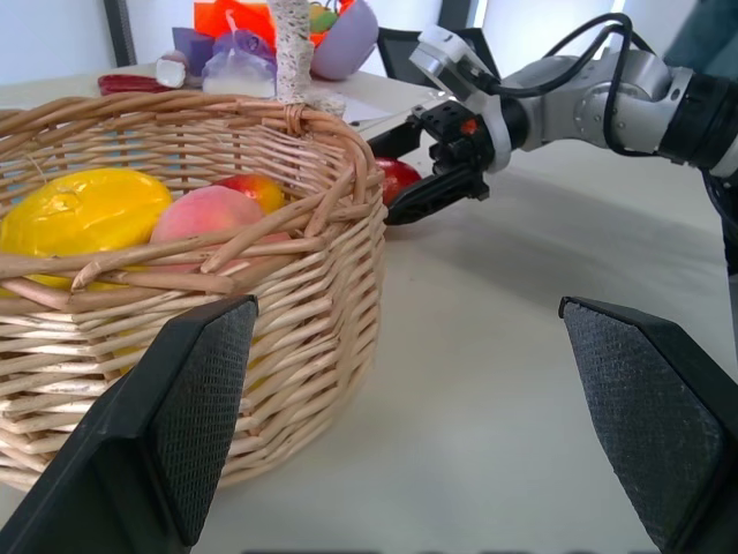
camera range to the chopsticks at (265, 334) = No chopsticks visible.
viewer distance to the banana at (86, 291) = Not in frame.
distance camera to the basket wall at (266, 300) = 14.4 centimeters.
